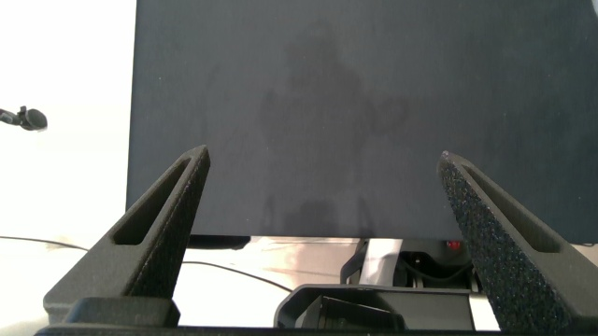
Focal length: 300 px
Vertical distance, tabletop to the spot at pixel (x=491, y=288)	26.1 centimeters.
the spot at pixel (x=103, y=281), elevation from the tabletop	29.1 centimeters.
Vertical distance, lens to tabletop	35.5 centimeters.
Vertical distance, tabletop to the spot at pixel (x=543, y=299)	28.1 centimeters.
